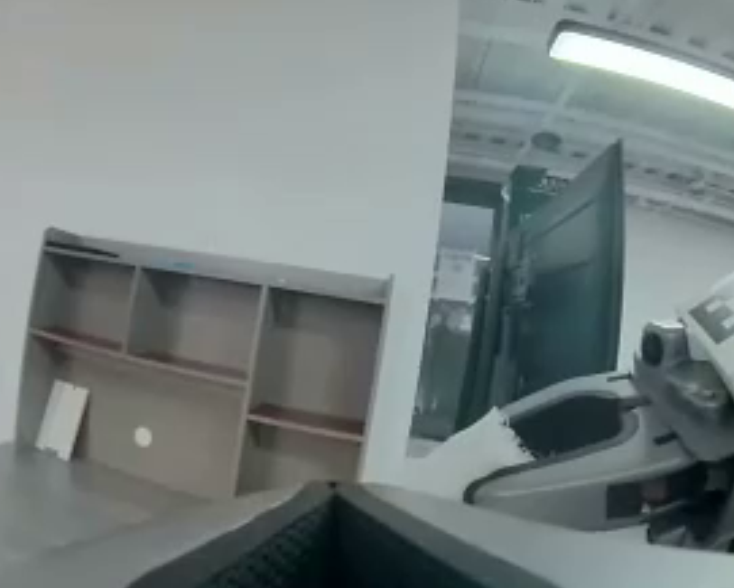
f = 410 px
Pick the farther one: the spot at (220, 424) or the spot at (543, 120).
Answer: spot at (543, 120)
Say which is more distant from the camera: the spot at (28, 115) or the spot at (651, 272).
Answer: spot at (651, 272)
how far away is the spot at (337, 321) from the camera in this shot
(in metres) No need to be exact.
Answer: 0.96
camera to the spot at (196, 369) distance pls
(in metres) No need to be exact.
Answer: 0.86
What's the camera depth reading for the spot at (659, 266), in metres? No need to be exact.
Answer: 3.56
Give me the direct distance from the spot at (651, 272) to the spot at (28, 115). (in metres) No need to be exact.
Answer: 4.64
